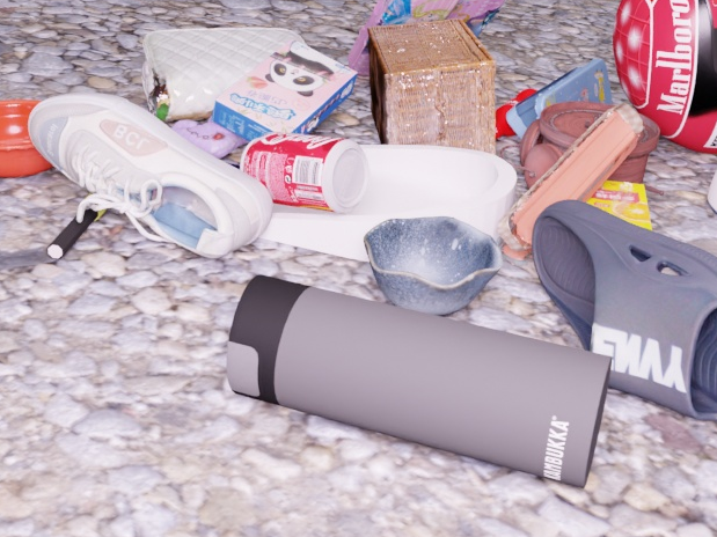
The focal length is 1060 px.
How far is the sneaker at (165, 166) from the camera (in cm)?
90.9
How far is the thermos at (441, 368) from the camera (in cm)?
68.8
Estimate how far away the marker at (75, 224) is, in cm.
93.4
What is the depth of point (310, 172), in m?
0.894
